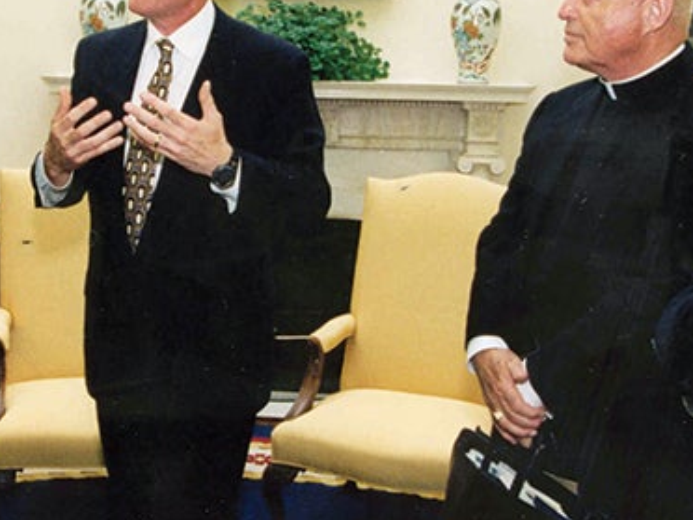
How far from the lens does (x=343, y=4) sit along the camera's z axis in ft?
8.80

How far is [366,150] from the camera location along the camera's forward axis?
9.20 feet

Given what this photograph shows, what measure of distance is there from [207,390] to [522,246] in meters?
0.65

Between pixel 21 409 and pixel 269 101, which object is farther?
pixel 21 409

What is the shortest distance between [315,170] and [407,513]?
1.39 meters

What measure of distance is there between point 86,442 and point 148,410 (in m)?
0.54

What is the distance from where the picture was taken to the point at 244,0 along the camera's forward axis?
9.75 feet

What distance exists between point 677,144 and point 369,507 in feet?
5.29

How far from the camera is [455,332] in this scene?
8.89 ft

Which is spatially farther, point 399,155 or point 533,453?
point 399,155

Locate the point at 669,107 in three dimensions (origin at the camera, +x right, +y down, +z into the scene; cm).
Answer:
(52, -25, 171)

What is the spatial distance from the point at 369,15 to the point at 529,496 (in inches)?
54.8

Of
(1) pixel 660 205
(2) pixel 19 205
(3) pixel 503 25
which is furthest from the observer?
(2) pixel 19 205

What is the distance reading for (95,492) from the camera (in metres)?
2.92

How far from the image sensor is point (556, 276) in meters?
1.82

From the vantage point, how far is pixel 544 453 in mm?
1791

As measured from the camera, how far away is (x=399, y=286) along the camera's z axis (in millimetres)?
2752

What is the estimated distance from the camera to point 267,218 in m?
1.84

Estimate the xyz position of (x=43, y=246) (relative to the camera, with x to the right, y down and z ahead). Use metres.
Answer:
(-0.85, -0.04, 2.65)

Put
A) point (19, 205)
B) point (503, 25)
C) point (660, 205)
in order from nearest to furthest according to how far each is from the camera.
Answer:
point (660, 205), point (503, 25), point (19, 205)

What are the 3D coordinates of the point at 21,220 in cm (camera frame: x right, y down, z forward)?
(-90, -11, 262)

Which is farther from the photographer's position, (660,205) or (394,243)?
(394,243)

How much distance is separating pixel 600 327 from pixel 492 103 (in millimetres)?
796
